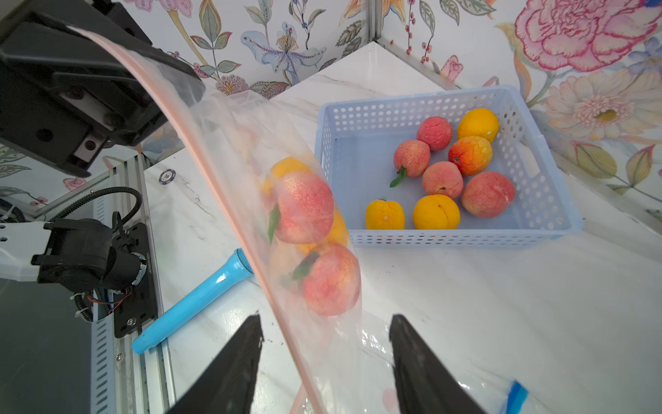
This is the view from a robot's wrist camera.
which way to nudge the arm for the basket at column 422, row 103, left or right Right.
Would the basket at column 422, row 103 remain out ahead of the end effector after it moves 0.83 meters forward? No.
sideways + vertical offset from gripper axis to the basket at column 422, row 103 Right: 0.176 meters and up: 0.044 meters.
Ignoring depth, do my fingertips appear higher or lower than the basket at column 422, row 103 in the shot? Lower.
